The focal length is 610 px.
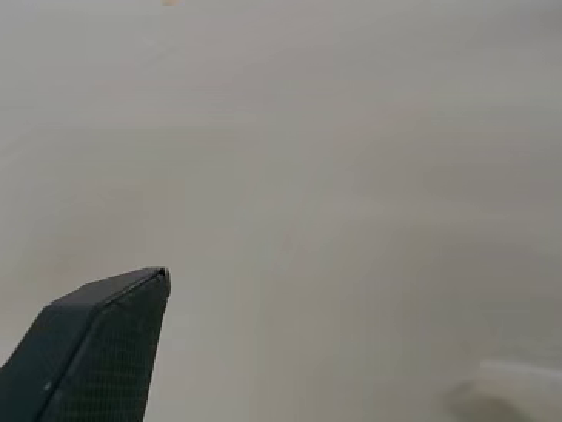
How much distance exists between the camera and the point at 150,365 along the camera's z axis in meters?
0.094

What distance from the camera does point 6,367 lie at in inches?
2.60

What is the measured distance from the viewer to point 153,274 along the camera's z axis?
95mm

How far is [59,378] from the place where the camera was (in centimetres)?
6.5

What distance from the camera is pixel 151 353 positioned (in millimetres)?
94

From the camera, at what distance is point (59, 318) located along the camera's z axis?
0.073 m

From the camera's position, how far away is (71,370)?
0.217ft

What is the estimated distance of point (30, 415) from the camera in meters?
0.061
